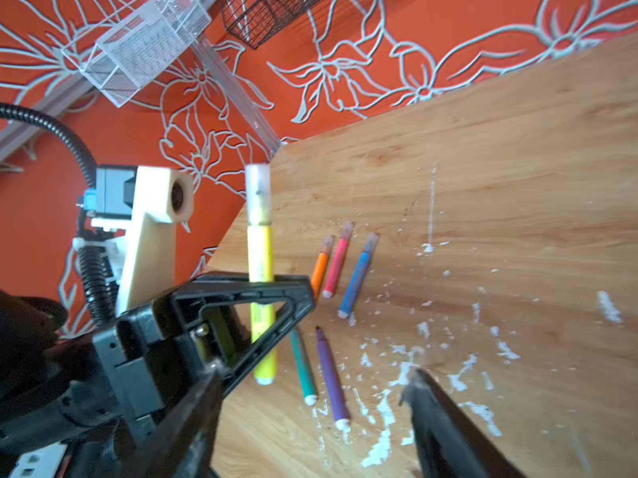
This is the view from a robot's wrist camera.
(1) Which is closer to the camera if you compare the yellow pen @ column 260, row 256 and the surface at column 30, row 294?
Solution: the yellow pen @ column 260, row 256
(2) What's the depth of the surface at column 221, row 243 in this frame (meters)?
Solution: about 0.727 meters
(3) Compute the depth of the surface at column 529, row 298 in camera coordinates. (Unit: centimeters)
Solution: about 27.9 centimeters
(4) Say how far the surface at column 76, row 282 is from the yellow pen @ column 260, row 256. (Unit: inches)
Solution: about 23.9 inches
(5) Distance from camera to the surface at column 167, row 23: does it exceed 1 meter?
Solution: no
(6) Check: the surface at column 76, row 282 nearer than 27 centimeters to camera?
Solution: no
